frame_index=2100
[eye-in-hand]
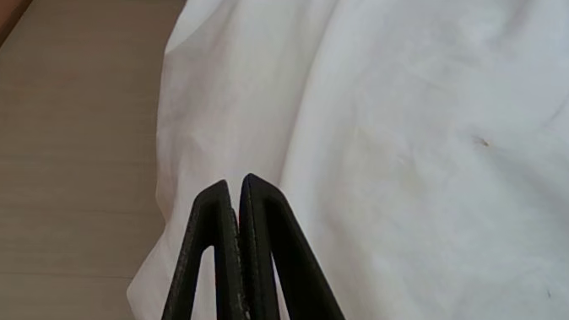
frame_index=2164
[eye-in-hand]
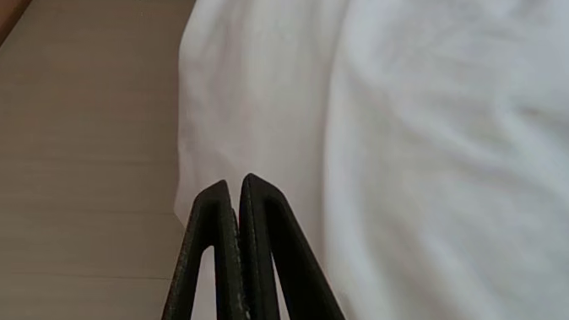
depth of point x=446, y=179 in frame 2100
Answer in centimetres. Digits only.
26.2
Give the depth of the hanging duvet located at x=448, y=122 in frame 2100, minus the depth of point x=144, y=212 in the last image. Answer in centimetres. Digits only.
-96.2
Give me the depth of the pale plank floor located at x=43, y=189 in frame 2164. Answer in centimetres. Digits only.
124.0
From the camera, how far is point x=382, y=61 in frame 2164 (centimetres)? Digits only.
31.7
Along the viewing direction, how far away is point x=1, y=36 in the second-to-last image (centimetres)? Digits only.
187.4
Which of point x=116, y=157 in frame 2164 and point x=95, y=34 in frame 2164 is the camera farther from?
point x=95, y=34 in frame 2164
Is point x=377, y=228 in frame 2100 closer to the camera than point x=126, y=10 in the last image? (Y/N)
Y.
